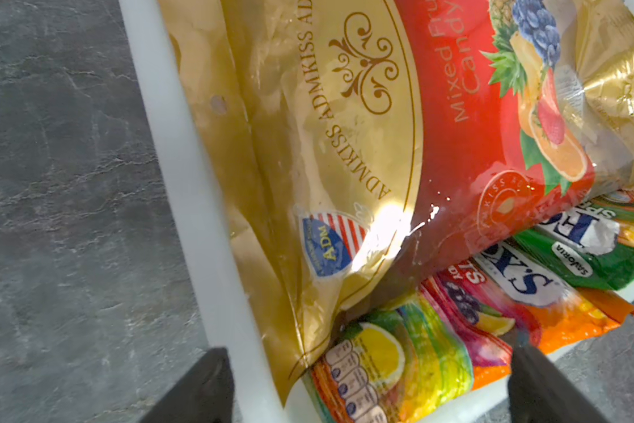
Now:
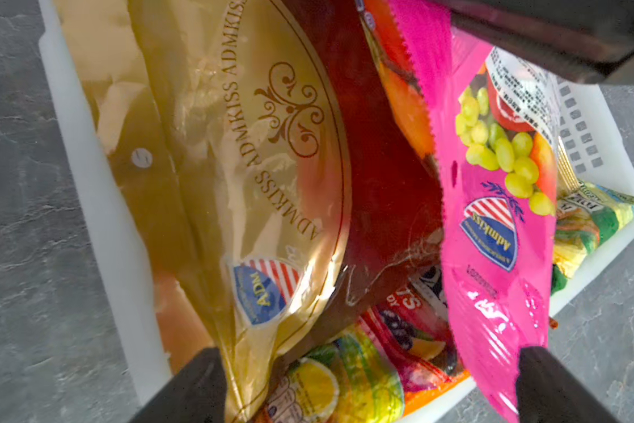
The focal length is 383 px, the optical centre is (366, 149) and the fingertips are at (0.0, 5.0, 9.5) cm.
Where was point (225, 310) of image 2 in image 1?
[292, 259]
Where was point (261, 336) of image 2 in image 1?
[325, 288]
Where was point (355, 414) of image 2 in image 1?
[422, 383]
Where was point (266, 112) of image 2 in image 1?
[340, 65]
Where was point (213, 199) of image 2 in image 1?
[285, 149]
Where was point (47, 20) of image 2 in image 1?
out of view
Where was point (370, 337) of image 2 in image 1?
[434, 307]
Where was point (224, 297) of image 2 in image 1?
[291, 246]
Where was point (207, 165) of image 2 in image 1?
[279, 116]
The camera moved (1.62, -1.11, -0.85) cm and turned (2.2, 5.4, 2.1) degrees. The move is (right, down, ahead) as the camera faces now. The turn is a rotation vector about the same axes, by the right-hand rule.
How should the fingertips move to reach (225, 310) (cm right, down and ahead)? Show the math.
In image 1: (292, 259)
Lens distortion: small
Without the rotation = (292, 259) rotated by (-2.2, -5.4, -2.1) degrees = (257, 281)
Shift in x = 257 - 225 = 32 px
Pixels from centre = 257 - 366 = -109 px
Depth = (focal length × move right - pixels from centre × move ahead) / shift = (383 × 1.62 - (-109) × (-0.85)) / 32 = (620.46 - 92.65) / 32 = 527.81 / 32 = 16.5 cm
Right of the camera ≈ -6.1 cm
Down from the camera ≈ 6.5 cm
Offset = (right, down, depth) - fingertips = (-6.1, 6.5, 16.5) - (0.0, 5.0, 9.5) = (-6.1, 1.5, 7.0) cm
Would the fingertips close on that exact spot? no
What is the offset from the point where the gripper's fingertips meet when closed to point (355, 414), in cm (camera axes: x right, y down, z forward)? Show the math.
In image 1: (422, 383)
Lens distortion: small
Without the rotation = (422, 383) rotated by (-2.2, -5.4, -2.1) degrees = (395, 399)
Shift in x = 395 - 355 = 40 px
Pixels from centre = 395 - 366 = 29 px
Depth = (focal length × move right - pixels from centre × move ahead) / shift = (383 × 1.62 - 29 × (-0.85)) / 40 = (620.46 - (-24.65)) / 40 = 645.11 / 40 = 16.1 cm
Right of the camera ≈ -0.4 cm
Down from the camera ≈ 10.4 cm
Offset = (right, down, depth) - fingertips = (-0.4, 10.4, 16.1) - (0.0, 5.0, 9.5) = (-0.4, 5.4, 6.6) cm
Would the fingertips close on that exact spot? no
